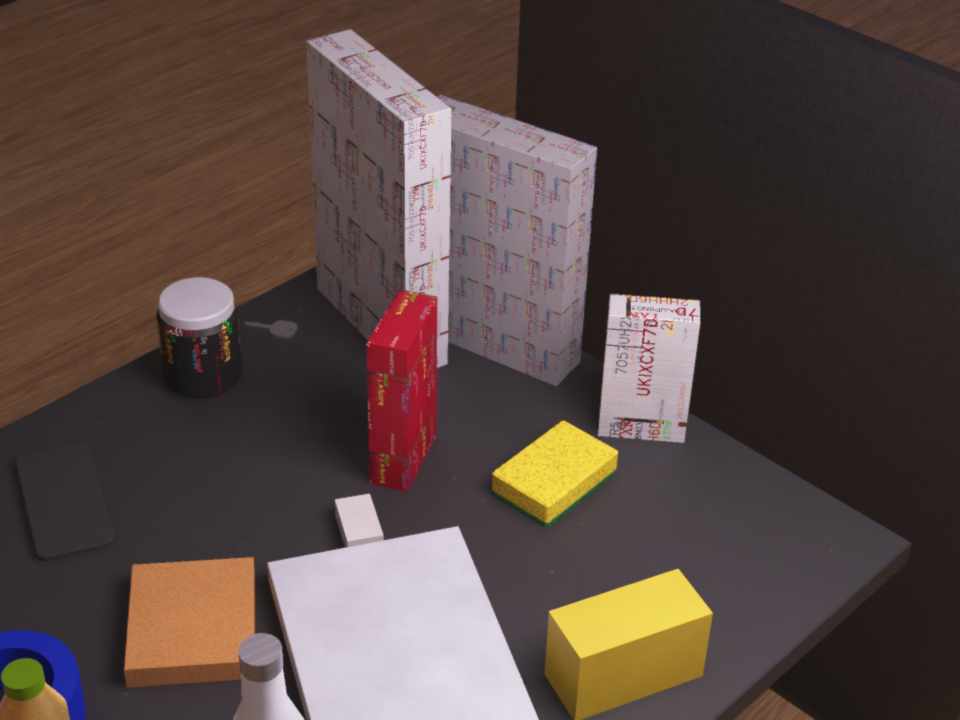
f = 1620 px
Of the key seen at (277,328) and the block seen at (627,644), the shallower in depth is the block.
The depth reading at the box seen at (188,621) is 1.42 m.
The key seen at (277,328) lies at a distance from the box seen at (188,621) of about 0.46 m.
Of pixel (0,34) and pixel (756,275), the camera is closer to pixel (756,275).
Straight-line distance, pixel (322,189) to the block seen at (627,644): 0.66 m.
